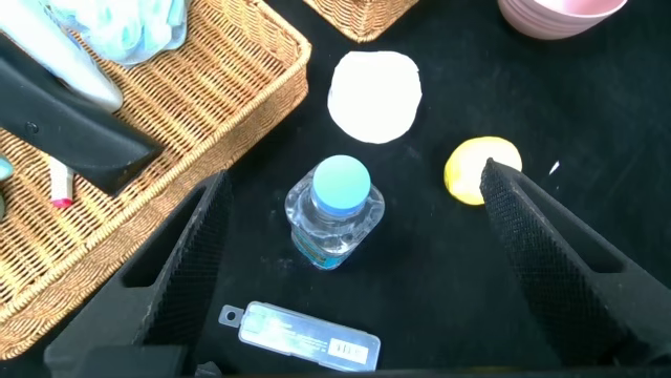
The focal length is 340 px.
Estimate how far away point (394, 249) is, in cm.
33.8
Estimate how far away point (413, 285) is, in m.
0.327
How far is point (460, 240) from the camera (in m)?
0.346
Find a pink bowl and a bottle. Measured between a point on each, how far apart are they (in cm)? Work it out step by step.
Pink bowl: at (543, 19), depth ≈ 38.6 cm
Bottle: at (333, 204), depth ≈ 18.0 cm
Gap across the image ≈ 31.7 cm
Depth gap = 38.6 - 18.0 = 20.6 cm
Total distance = √(gap across the image² + depth gap²) = √(31.7² + 20.6²) = 37.8 cm
